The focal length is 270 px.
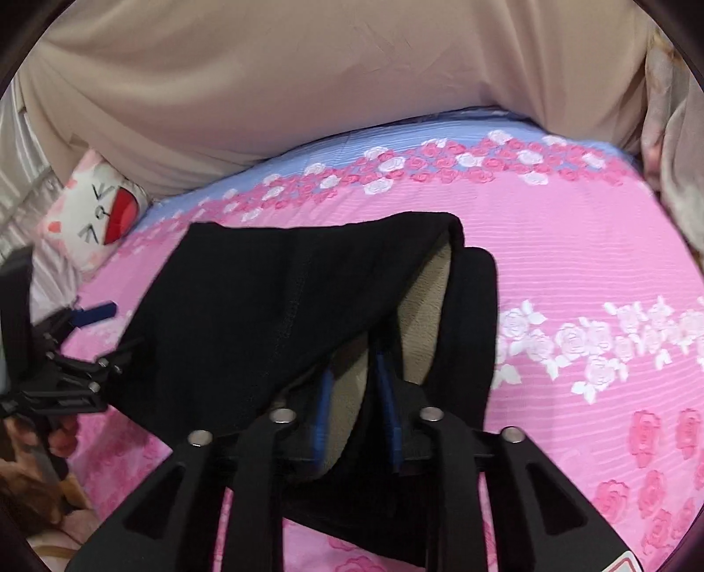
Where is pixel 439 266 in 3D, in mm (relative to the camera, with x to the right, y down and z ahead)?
(48, -16, 148)

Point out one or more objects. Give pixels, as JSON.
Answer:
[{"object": "pants", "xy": [273, 308]}]

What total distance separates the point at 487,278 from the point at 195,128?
54.1cm

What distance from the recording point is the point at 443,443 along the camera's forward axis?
0.063 metres

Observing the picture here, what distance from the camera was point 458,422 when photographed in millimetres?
72

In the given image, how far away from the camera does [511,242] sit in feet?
0.663

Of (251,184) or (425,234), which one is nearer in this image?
(425,234)

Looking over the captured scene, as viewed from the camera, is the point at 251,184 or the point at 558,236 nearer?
the point at 558,236

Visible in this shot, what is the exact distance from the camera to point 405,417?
0.078m

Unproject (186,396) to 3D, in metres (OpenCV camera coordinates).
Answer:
(-0.111, 0.068, 0.147)

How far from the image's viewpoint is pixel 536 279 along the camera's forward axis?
0.172m

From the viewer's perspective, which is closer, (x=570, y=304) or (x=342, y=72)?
(x=570, y=304)

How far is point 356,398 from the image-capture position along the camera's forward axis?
0.386ft

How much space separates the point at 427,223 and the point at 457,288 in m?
0.041

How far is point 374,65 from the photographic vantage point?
0.899 ft

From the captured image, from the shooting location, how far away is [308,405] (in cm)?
8.6

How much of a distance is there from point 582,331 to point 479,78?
1.189 feet

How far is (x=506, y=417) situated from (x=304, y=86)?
44.4cm
